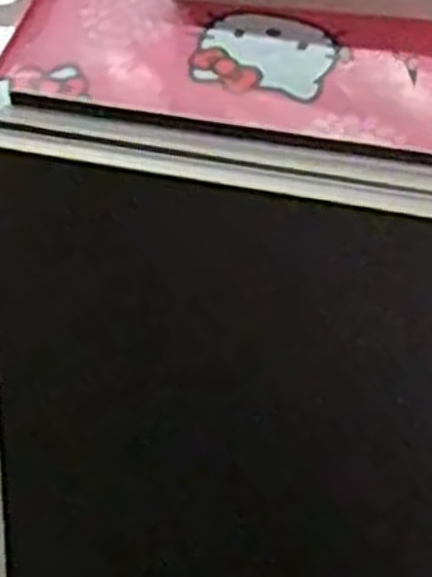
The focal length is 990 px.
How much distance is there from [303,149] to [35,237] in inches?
5.11

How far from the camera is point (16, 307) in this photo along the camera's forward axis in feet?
1.540

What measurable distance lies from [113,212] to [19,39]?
173mm

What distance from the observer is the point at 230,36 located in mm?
576

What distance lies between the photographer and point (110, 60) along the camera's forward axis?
1.871ft

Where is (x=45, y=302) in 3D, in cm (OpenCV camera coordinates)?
(-8.0, 0.6, 47.4)

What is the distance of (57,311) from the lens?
47.8 cm

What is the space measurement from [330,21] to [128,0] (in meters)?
0.123

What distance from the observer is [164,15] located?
0.597 metres

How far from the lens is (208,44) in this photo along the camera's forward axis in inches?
22.59

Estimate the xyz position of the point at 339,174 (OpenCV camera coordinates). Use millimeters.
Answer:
(50, -46, 398)

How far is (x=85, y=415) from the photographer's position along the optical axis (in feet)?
1.675

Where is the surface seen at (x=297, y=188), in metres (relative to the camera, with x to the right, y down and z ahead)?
(0.032, -0.040, 0.395)

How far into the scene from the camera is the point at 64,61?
1.880ft

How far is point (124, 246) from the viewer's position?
1.557 ft

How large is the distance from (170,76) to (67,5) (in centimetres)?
8.8
